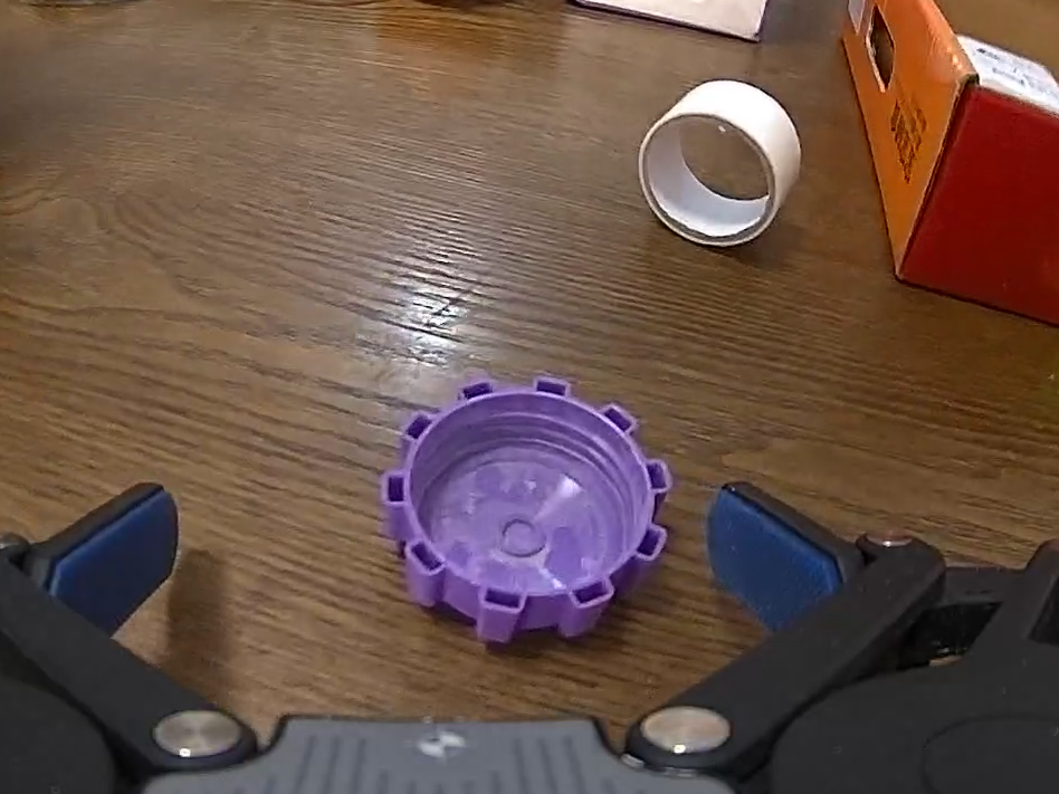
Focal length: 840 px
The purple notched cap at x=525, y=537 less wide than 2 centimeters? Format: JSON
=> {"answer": false}
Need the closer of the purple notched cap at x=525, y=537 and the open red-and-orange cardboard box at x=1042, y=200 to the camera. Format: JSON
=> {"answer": "purple notched cap"}
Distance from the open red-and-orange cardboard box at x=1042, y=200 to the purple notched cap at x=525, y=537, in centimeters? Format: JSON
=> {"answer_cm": 17.9}
